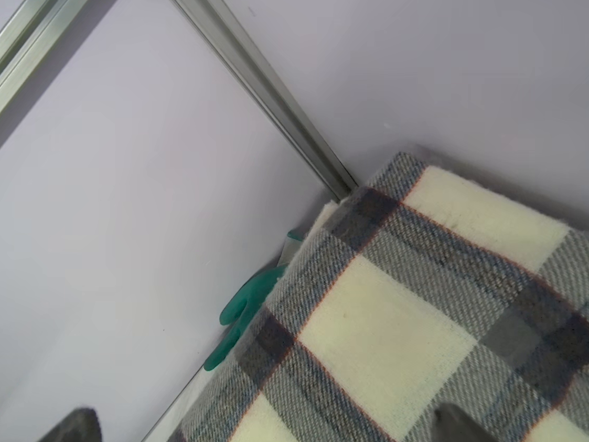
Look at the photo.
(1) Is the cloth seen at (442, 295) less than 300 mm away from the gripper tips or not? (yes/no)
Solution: Yes
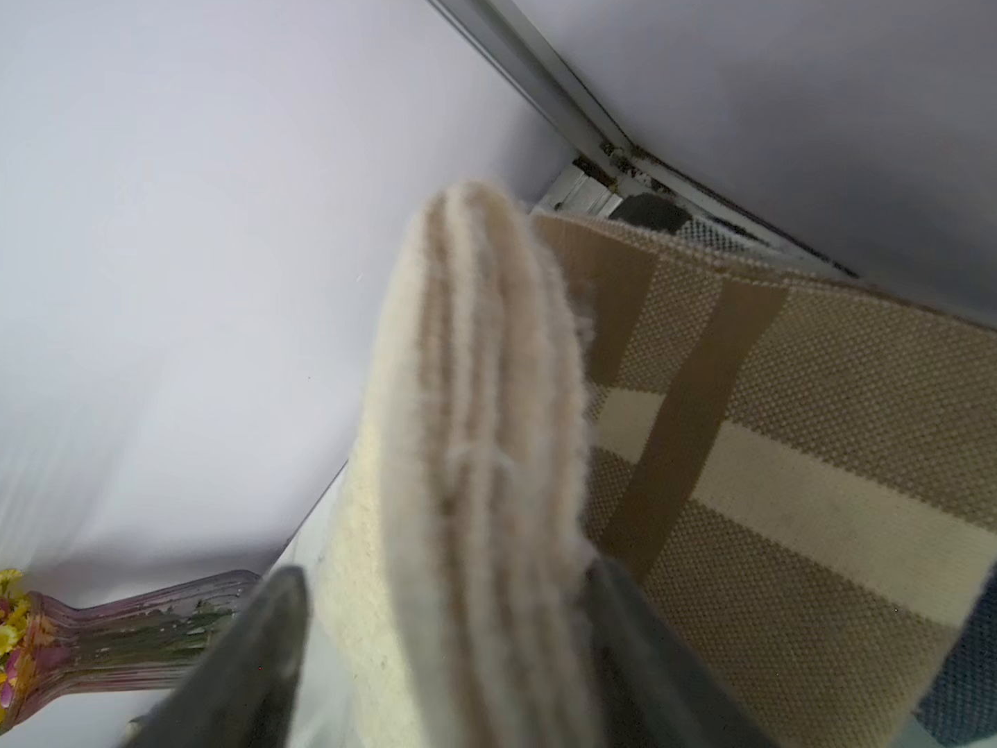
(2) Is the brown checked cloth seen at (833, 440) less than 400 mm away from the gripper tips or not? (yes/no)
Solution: Yes
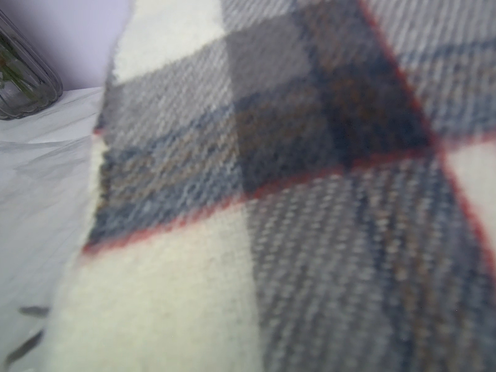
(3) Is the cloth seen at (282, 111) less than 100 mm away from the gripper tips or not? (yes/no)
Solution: Yes
